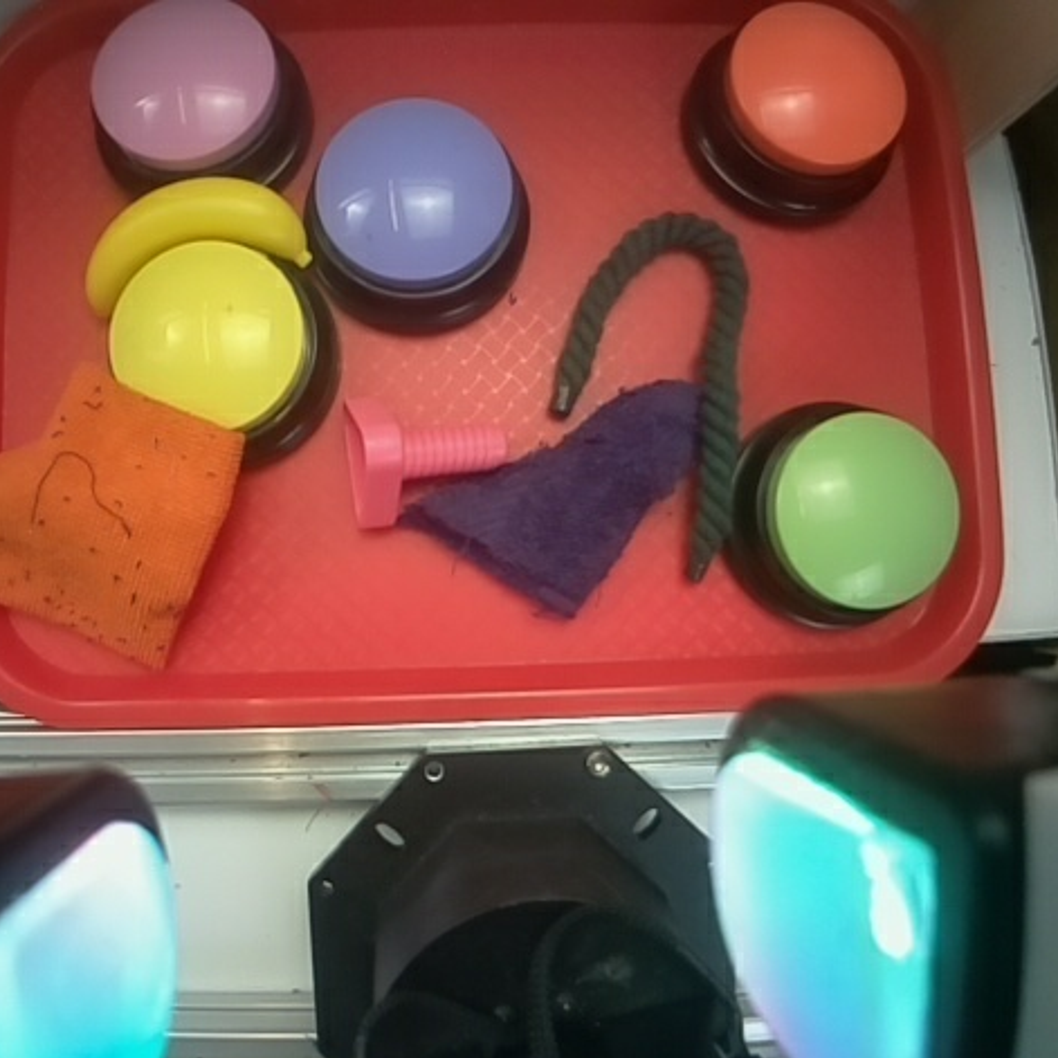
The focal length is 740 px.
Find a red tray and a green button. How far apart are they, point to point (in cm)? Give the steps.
Red tray: pixel (324, 618), depth ≈ 28.5 cm
Green button: pixel (863, 488), depth ≈ 25.7 cm
Difference across the image ≈ 20.1 cm
Depth difference = 28.5 - 25.7 = 2.8 cm
Straight-line distance = √(difference across the image² + depth difference²) = √(20.1² + 2.8²) = 20.3 cm
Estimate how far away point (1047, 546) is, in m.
0.300
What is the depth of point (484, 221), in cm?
26.3
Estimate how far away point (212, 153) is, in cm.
26.7
